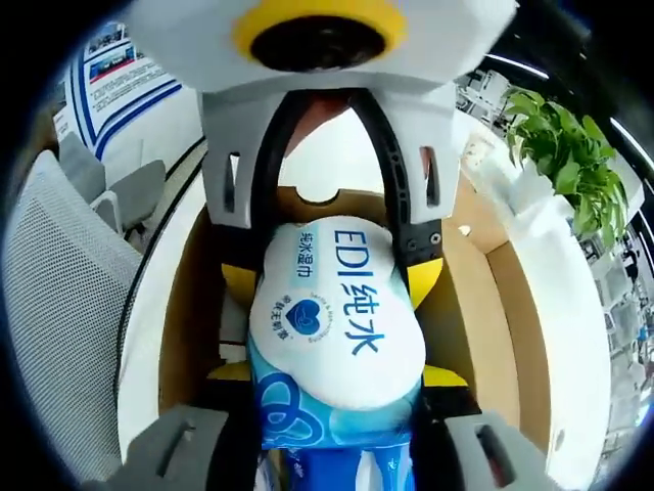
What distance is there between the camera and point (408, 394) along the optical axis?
7.2 cm

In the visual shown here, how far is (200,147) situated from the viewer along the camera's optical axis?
1.575 meters

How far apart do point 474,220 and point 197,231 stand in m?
0.216

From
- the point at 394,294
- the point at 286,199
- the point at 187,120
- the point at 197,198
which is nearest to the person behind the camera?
the point at 394,294

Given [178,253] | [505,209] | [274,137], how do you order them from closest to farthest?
[274,137] → [178,253] → [505,209]

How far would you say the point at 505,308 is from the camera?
18.5 centimetres

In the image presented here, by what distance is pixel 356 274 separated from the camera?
98 millimetres

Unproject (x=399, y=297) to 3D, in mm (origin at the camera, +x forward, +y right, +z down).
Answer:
(95, 29, 15)

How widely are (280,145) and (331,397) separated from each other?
0.335ft

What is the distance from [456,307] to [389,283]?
0.159 feet

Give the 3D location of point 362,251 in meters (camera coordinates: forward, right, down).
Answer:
(0.108, 0.013, -0.006)

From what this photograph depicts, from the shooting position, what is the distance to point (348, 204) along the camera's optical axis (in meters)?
0.145

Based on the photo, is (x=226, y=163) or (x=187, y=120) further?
(x=187, y=120)

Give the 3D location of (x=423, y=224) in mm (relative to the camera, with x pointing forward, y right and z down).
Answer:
(88, 38, -17)

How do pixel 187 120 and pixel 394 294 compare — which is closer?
pixel 394 294

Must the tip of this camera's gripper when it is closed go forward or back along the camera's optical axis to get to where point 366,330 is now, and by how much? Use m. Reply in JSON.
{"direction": "back", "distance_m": 0.047}

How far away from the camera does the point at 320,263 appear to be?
0.331 feet

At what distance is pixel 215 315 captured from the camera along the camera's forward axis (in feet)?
0.446

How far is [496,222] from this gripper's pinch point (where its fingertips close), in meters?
0.175

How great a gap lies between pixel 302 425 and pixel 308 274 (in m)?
0.064

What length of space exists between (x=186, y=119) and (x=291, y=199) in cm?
222.0

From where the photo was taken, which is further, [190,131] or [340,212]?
[190,131]

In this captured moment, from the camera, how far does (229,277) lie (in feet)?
0.351

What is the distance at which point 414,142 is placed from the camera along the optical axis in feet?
0.224

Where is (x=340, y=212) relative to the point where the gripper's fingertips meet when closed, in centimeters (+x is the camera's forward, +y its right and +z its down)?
(2.2, -0.8, -9.2)

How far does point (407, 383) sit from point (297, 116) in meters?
0.118

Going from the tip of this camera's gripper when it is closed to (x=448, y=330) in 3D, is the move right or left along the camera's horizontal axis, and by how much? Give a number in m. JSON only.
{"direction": "right", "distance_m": 0.054}
